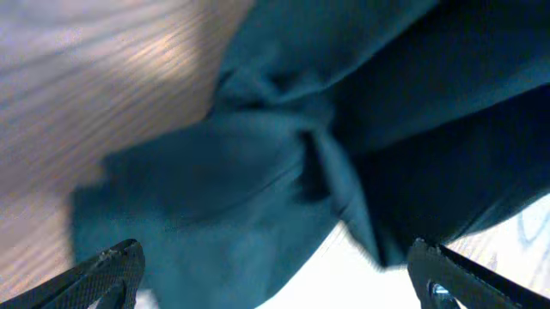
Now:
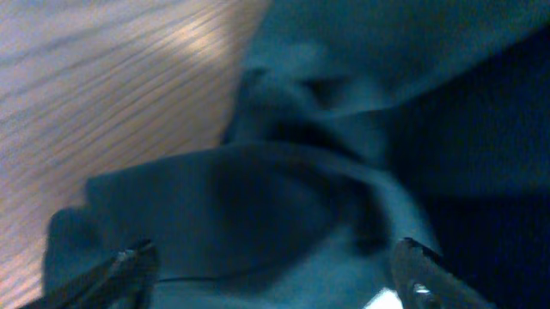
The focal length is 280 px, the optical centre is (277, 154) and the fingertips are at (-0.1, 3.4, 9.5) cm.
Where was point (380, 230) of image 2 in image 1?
[321, 183]
